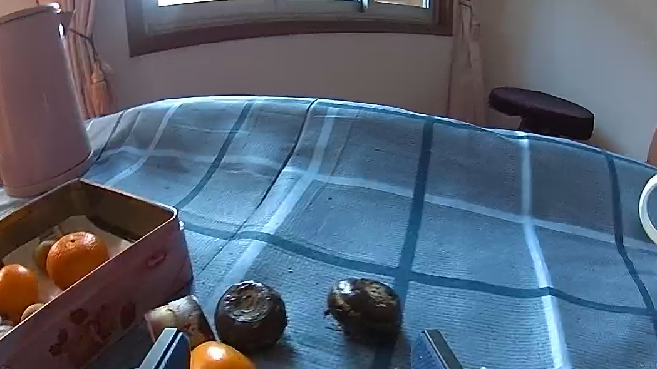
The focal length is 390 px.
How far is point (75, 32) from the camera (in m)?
0.805
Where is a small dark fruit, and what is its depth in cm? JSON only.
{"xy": [250, 314], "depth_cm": 19.5}
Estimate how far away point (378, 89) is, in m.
1.776
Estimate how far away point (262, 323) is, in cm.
19.1
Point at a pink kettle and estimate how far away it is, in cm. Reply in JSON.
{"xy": [38, 142], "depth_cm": 37.5}
